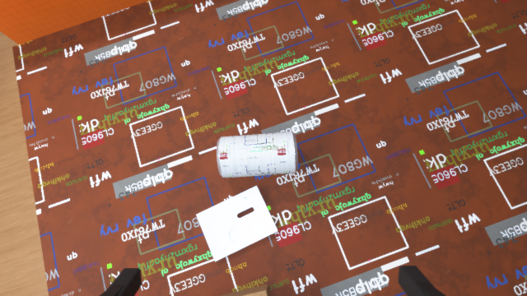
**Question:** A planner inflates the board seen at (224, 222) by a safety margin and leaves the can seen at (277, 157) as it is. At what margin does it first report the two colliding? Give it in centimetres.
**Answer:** 1.8

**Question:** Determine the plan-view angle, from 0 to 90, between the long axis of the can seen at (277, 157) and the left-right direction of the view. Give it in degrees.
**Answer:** 3

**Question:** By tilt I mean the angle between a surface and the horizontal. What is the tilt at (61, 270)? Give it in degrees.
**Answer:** 0

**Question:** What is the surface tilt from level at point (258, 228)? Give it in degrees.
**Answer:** 0

